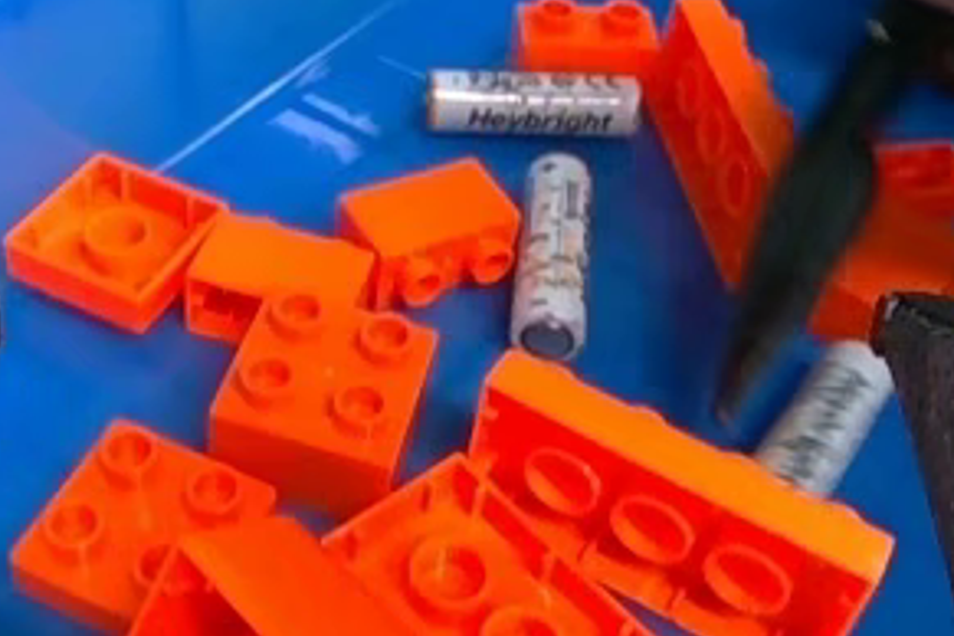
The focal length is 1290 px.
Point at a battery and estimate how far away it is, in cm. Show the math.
Location: (470, 99)
Edges: (427, 99), (640, 107)
Apparent size = √((640 - 427)² + (107 - 99)²) = 213 px
True size ≈ 4.5 cm
Depth = focal length × true size / apparent size = 1290 × 4.5 / 213 = 27.3 cm
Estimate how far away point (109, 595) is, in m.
0.187
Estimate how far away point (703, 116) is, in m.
0.263
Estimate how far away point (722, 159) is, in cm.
25.4
